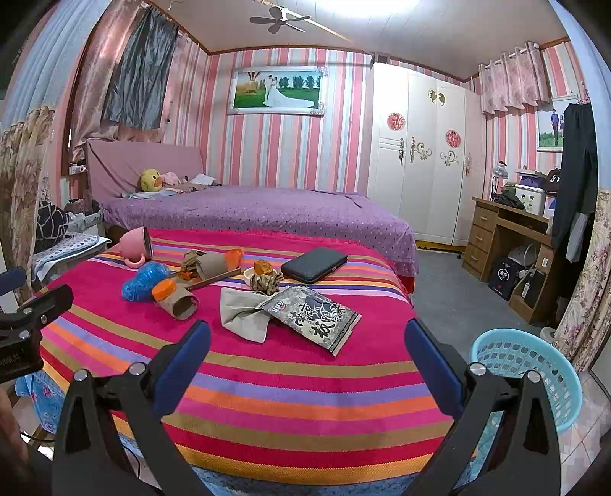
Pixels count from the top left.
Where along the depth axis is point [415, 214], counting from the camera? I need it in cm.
246.5
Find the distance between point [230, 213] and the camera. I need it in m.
1.206
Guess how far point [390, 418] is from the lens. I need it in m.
0.173
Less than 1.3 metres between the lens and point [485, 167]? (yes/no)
no
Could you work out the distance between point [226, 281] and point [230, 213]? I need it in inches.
34.3
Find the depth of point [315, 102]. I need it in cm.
265.2
